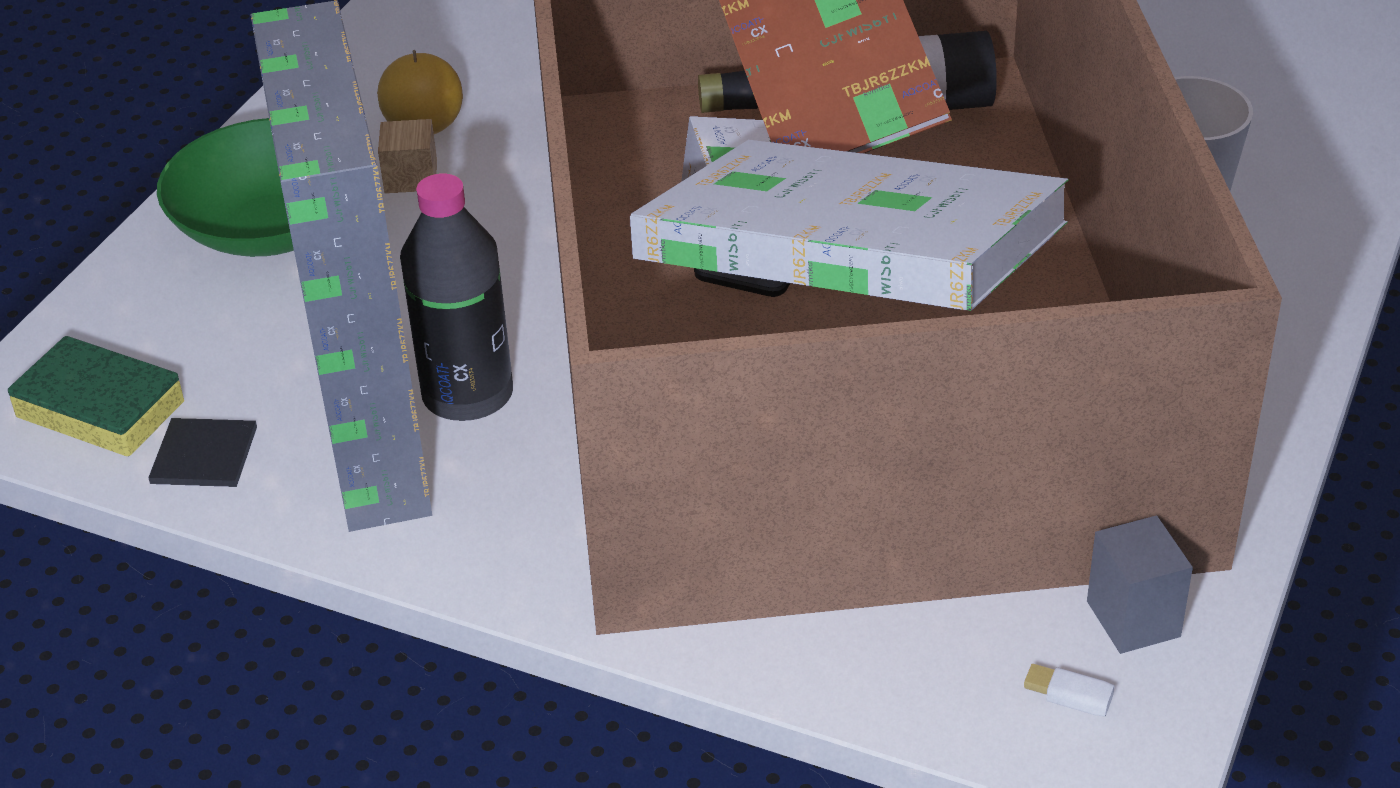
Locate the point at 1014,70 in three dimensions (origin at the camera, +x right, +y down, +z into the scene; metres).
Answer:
(0.257, -0.265, 1.804)

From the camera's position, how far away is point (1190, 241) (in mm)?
1365

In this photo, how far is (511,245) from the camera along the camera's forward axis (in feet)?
5.43

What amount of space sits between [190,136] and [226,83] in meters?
0.13

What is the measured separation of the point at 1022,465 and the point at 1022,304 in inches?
11.82

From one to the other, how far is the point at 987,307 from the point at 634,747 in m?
0.74

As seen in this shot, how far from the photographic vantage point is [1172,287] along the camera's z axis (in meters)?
1.42

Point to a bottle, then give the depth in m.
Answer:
(455, 306), 1.442 m

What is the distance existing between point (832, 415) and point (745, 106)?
53.5 centimetres

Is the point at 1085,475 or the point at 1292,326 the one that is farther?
the point at 1292,326

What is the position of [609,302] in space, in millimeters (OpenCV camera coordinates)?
(-66, -66, 1595)

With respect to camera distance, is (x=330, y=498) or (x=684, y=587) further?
(x=330, y=498)

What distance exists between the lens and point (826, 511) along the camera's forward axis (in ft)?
4.29

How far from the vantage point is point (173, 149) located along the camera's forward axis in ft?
9.56

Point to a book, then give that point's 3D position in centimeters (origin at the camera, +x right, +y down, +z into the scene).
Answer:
(853, 222), at (9.2, -10.3, 131.8)

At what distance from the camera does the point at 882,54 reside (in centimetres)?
150.1

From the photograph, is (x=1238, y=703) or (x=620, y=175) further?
(x=620, y=175)

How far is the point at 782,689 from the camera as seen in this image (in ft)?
4.33

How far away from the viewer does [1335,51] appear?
5.955ft
